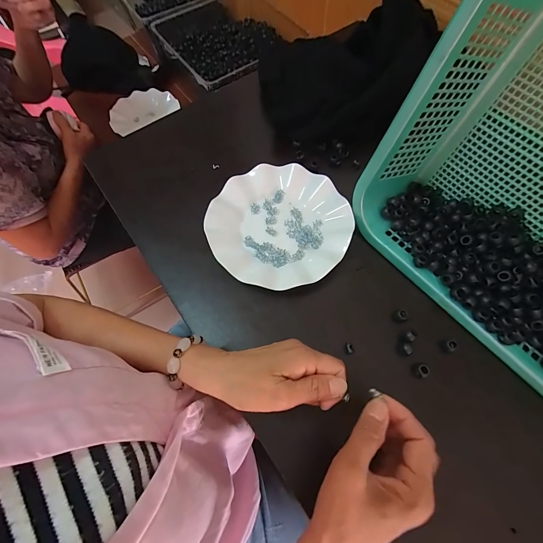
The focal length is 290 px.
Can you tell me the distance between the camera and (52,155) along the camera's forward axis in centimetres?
64.0

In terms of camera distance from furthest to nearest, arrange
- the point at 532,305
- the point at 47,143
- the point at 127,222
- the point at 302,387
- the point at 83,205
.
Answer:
the point at 83,205 > the point at 47,143 > the point at 127,222 > the point at 532,305 > the point at 302,387

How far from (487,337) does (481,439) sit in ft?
0.347

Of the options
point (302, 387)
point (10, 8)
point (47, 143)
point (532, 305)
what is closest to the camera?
point (302, 387)

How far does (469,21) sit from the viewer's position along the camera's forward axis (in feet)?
0.745

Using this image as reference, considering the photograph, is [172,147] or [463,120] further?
[172,147]

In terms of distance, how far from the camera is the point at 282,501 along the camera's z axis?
43.6 cm

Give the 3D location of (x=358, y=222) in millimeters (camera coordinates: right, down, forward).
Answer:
(115, -65, 380)

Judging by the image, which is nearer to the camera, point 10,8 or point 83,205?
point 10,8

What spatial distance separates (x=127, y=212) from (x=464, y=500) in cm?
52.2

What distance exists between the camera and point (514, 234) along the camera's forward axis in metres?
0.314

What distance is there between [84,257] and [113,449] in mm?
781

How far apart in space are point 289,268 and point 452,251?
7.80 inches

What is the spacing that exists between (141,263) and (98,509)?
37.20 inches

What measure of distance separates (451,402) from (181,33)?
0.964 meters

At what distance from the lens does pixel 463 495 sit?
0.276m

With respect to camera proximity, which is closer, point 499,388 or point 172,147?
point 499,388

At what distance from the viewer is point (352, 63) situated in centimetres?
43.5

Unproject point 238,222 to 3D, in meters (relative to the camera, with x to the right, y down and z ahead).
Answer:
(-0.046, -0.067, 0.393)

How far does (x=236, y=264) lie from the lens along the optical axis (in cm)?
36.3

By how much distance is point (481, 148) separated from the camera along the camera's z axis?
12.89 inches

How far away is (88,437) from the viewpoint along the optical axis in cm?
16.1

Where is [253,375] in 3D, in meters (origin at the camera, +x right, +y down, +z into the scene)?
(-0.015, 0.088, 0.244)
